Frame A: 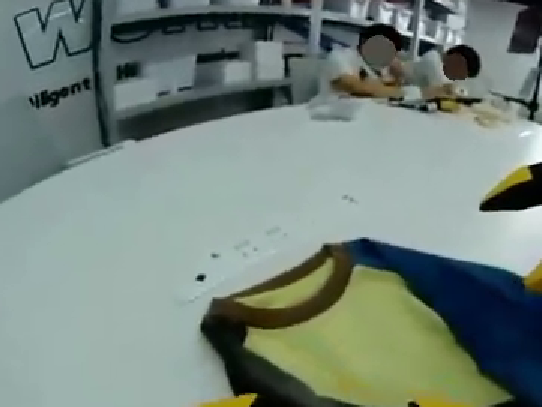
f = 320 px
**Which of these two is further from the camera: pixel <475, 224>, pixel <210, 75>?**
pixel <210, 75>

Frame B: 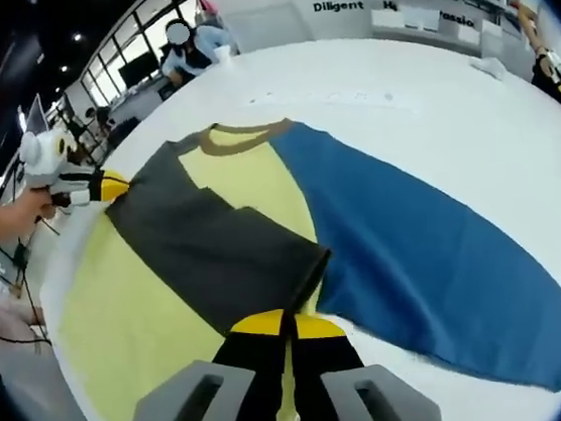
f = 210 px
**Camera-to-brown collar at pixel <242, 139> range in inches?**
roughly 10.2 inches

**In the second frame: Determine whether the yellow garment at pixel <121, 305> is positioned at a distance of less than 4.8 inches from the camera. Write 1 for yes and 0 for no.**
0

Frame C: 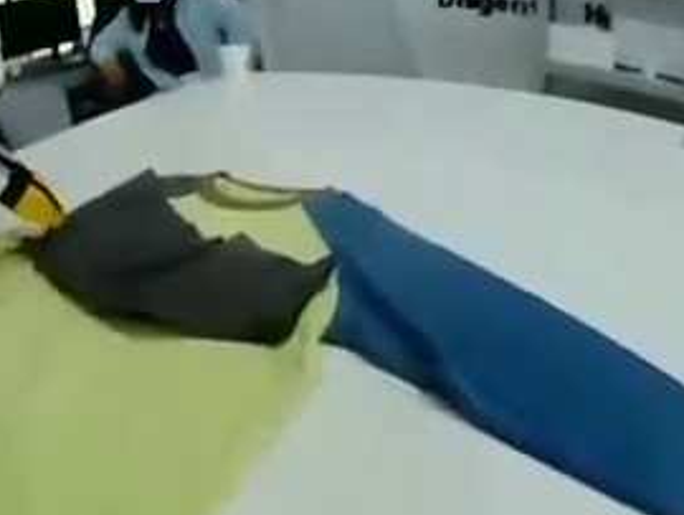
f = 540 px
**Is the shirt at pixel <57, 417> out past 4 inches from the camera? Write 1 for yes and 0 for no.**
1

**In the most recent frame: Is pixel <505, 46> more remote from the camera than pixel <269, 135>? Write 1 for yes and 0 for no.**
1

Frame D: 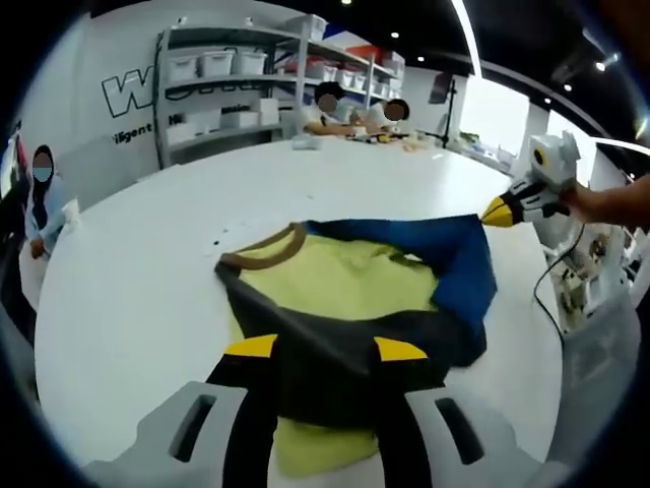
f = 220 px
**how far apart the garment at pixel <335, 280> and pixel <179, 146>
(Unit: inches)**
roughly 73.2 inches

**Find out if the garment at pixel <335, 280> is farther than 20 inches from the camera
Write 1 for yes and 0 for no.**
0

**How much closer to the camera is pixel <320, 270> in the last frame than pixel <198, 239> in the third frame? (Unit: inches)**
4.7 inches

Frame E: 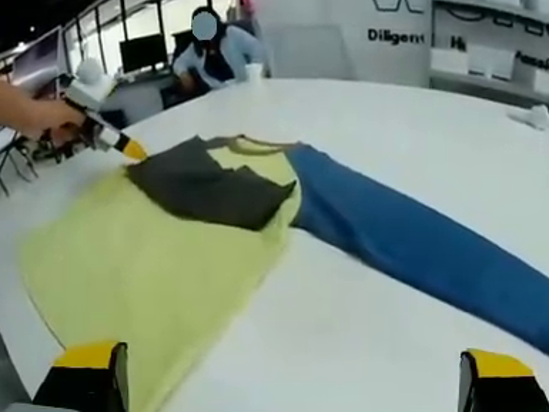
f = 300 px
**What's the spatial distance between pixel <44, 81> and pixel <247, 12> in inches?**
roughly 88.7 inches

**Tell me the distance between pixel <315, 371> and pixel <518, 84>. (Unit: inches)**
roughly 90.2 inches

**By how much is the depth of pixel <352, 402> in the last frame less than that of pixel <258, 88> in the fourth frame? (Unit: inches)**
78.6 inches

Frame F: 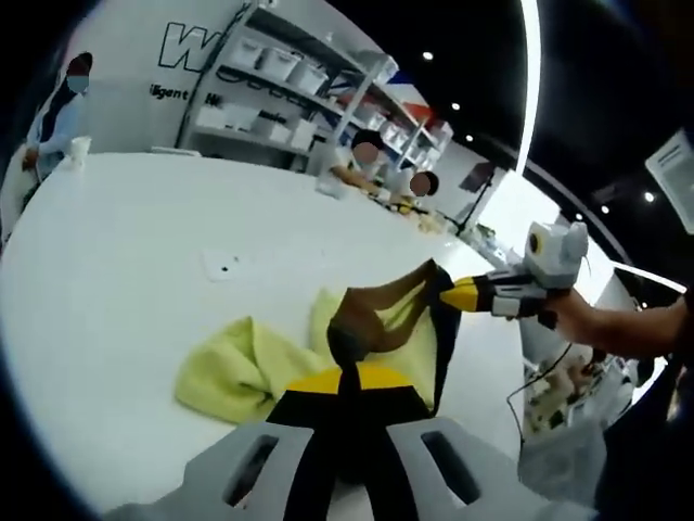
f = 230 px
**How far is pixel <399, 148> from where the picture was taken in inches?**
roughly 128.9 inches

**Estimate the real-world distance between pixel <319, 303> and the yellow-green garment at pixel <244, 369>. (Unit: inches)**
roughly 7.0 inches

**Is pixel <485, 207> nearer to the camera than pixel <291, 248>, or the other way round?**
pixel <291, 248>

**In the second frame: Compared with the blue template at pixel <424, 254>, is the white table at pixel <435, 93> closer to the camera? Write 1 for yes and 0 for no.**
0

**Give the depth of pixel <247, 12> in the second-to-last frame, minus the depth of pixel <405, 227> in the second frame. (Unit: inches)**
86.9 inches

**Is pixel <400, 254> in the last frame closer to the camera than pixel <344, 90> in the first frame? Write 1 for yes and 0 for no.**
1

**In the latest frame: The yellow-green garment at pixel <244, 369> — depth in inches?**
roughly 7.0 inches

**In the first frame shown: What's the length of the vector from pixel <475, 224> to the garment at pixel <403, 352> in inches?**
roughly 9.9 inches

